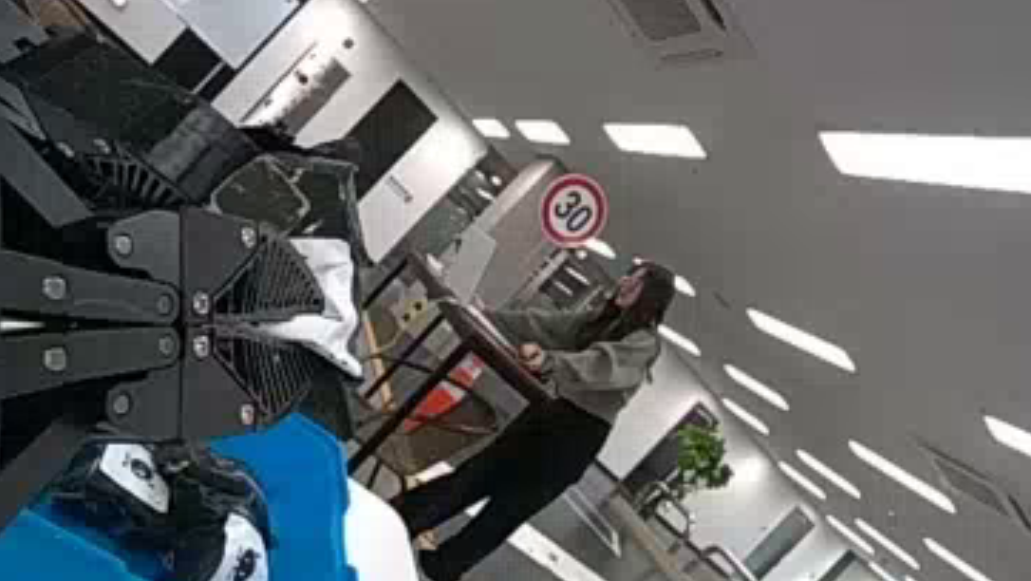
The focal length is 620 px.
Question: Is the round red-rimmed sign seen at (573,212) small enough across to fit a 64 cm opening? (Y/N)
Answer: Y

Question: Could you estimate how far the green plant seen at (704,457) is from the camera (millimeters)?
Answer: 6621 mm

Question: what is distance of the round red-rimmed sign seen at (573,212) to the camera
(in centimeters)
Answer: 404.9 cm

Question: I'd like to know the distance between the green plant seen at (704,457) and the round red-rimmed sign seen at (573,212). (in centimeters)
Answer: 375.5 cm

